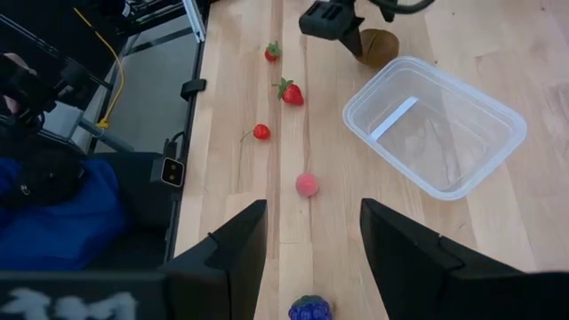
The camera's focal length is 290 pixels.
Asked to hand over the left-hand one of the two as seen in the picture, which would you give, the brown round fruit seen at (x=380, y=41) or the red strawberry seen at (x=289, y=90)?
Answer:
the red strawberry
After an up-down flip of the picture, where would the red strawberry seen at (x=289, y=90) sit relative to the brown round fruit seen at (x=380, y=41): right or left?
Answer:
left
